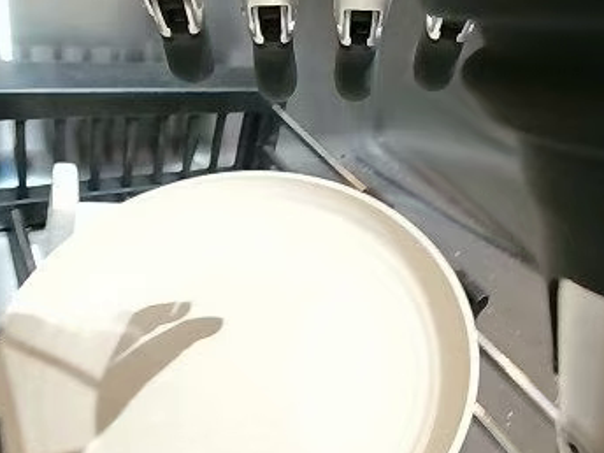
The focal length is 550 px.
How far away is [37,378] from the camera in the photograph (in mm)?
246

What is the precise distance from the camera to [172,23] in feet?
0.506

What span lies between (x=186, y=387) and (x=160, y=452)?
3.1 centimetres

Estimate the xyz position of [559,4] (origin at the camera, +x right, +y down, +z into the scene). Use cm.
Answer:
(2.5, -2.2, 5.2)

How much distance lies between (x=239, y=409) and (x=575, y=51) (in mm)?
239

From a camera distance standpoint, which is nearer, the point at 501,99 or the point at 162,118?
the point at 501,99

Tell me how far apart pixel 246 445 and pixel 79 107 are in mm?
261

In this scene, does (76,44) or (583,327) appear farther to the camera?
(76,44)

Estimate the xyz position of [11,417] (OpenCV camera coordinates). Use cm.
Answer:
(-11.8, 7.7, 22.9)

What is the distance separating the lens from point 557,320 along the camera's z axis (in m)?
0.074

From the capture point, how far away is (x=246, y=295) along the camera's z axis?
0.300m

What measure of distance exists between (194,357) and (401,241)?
12.2 cm

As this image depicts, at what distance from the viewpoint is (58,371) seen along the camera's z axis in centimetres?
25.2

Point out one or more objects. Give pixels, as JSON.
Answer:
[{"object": "plate", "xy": [236, 390]}]

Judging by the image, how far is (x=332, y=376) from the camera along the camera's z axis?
27.4cm

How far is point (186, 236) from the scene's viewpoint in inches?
11.87

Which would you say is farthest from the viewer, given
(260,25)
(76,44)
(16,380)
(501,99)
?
(76,44)

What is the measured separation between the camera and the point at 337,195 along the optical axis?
0.303m
